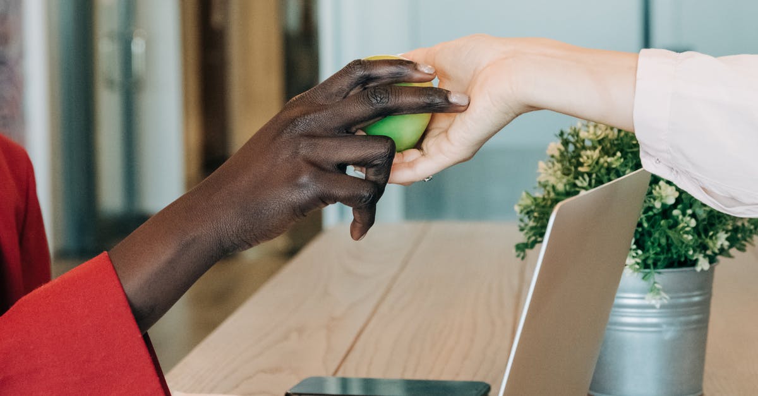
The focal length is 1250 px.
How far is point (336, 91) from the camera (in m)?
0.832
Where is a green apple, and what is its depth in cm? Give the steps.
Position in the image: (400, 123)
Edge pixels: (391, 55), (404, 150)
Apparent size = sqrt((404 - 391)^2 + (150 - 55)^2) = 96 px
Real size ≈ 7.3 cm
Distance = focal length * real size / apparent size = 1250 * 7.3 / 96 = 95.1 cm
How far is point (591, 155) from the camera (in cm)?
101.9
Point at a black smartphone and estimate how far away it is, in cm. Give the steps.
Position in the image: (386, 388)
Edge pixels: (287, 391), (489, 389)
Apparent size = sqrt((489 - 287)^2 + (391 - 389)^2) = 202 px
Real size ≈ 16.8 cm
Distance = focal length * real size / apparent size = 1250 * 16.8 / 202 = 104.0 cm
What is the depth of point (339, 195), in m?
0.819
